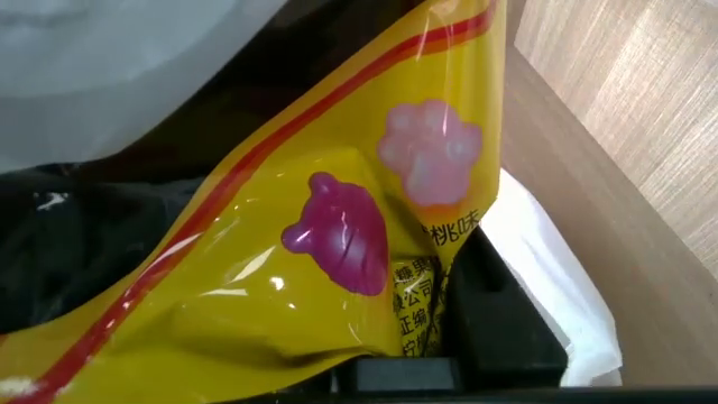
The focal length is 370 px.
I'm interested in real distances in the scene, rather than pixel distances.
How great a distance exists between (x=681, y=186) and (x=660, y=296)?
99mm

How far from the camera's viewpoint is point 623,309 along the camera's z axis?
303mm

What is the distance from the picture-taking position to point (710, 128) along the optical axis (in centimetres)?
29.2

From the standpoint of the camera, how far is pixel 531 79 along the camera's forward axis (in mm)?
494

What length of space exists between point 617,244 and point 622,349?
3.98 inches

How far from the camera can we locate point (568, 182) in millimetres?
383

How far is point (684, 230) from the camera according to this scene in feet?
1.057

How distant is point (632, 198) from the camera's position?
0.365 metres

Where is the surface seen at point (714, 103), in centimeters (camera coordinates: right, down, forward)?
(28.2, -7.9, 28.7)

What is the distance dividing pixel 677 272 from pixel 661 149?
111mm

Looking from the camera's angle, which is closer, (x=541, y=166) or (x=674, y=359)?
(x=674, y=359)

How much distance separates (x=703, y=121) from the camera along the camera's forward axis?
29.6cm

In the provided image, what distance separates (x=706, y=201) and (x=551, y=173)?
126 millimetres

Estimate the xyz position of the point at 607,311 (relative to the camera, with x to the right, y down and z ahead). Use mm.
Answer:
(193, 83, 280)

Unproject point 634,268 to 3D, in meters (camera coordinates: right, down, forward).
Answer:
(0.247, 0.058, 0.324)

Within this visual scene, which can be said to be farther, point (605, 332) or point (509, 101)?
point (509, 101)

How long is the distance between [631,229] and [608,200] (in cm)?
3.6

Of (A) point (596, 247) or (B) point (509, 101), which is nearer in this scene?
(A) point (596, 247)

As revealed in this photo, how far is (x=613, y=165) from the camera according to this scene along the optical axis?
1.281 ft

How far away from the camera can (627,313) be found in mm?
301
